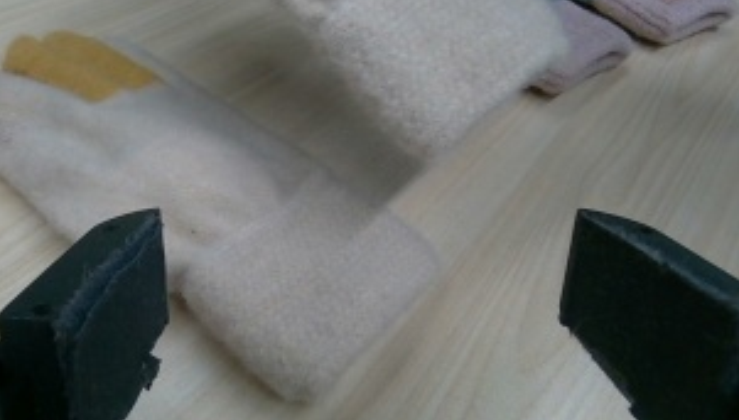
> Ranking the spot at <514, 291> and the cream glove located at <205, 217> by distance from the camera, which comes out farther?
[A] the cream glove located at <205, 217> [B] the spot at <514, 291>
B
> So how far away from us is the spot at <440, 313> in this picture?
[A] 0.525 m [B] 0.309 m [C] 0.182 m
C
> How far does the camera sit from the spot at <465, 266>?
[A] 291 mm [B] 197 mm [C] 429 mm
B
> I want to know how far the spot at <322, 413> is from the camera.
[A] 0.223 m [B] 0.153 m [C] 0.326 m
B
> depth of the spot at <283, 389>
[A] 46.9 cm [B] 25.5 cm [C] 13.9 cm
C
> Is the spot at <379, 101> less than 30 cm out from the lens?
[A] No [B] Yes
B
